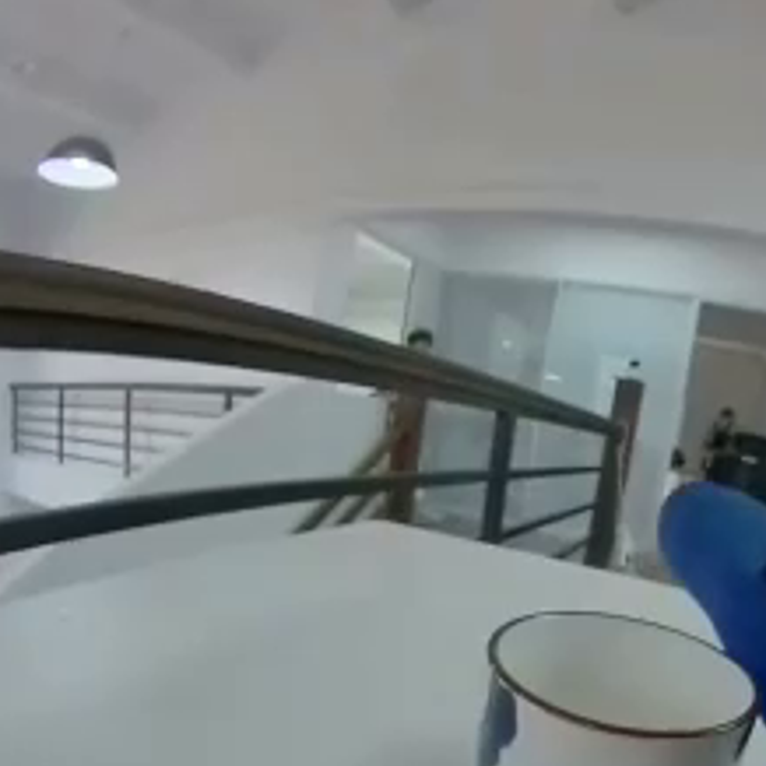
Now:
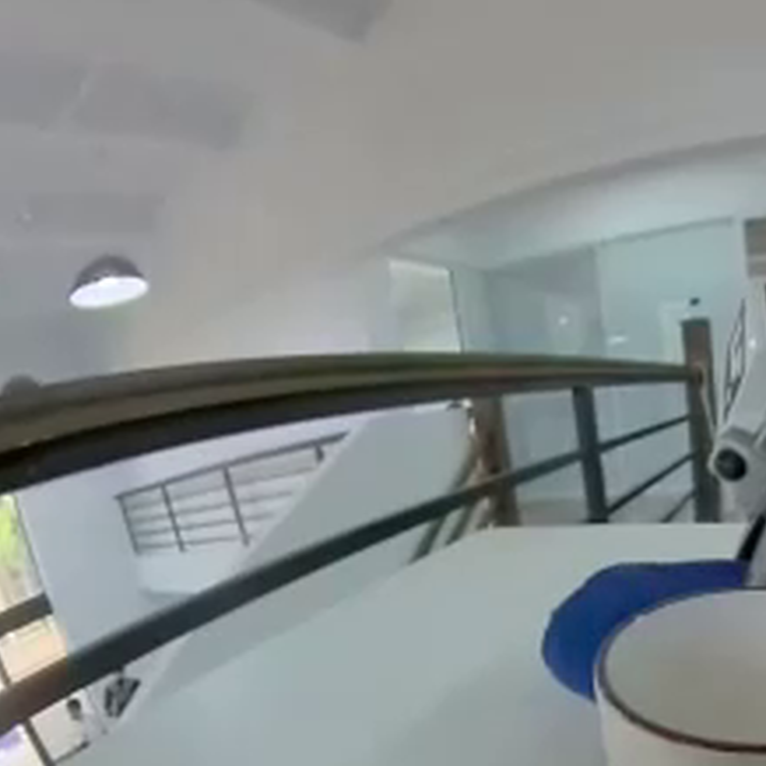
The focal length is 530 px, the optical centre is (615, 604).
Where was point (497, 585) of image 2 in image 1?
[376, 575]
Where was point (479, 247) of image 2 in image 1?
[450, 250]
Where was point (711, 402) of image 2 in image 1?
[626, 461]
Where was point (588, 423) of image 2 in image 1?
[504, 448]
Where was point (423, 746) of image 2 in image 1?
[273, 703]
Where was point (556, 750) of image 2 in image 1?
[399, 731]
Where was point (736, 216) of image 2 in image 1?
[696, 296]
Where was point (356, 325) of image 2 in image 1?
[307, 286]
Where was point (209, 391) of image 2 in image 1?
[152, 309]
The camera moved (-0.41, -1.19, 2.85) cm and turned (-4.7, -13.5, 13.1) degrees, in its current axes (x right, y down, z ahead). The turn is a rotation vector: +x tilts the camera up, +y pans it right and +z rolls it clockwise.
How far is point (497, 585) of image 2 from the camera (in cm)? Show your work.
Same point in image 1: (376, 575)
Lens distortion: too large to triangulate
Estimated depth ≈ 50.5 cm
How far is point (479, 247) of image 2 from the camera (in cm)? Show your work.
Same point in image 1: (450, 250)
Lens distortion: too large to triangulate
Estimated depth ≈ 388.5 cm
